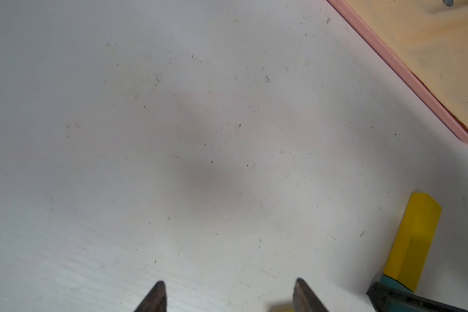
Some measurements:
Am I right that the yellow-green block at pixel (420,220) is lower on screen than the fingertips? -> No
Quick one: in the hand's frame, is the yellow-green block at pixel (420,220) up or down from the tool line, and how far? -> Down by 5.7 cm
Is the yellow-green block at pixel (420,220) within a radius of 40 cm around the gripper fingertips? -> Yes
